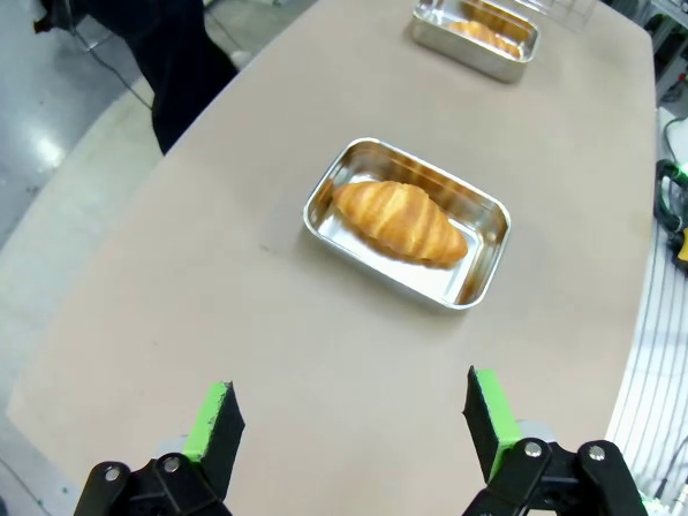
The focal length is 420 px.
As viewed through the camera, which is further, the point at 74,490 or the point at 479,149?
the point at 74,490

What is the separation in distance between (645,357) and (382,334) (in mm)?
487

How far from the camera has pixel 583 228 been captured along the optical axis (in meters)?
0.46

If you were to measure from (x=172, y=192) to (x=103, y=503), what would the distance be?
413mm

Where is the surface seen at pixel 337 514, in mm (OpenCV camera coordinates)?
(-6, 233, 333)

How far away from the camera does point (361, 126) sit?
1.618ft

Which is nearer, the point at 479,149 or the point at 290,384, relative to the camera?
the point at 290,384

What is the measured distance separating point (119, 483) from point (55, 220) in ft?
5.67

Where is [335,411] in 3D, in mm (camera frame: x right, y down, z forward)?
(-7, 142, 369)

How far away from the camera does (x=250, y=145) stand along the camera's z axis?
473mm

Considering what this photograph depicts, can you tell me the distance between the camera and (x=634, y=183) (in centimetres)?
50.2

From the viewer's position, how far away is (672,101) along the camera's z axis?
69.44 inches

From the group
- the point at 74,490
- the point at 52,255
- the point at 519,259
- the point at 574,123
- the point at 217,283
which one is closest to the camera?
the point at 217,283

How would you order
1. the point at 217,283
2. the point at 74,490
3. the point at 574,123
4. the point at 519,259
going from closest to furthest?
the point at 217,283, the point at 519,259, the point at 574,123, the point at 74,490

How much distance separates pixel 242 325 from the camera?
393mm

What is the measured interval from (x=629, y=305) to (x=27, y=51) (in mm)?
2947

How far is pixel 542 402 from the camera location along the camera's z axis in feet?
1.25

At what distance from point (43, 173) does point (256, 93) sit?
1562 millimetres

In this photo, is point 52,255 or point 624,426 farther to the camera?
point 52,255

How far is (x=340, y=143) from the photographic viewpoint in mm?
481

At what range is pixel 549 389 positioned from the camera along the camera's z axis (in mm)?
388

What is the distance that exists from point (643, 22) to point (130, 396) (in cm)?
196.1

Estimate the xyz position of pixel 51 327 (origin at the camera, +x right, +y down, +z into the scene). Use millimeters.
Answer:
(-319, 75, 375)
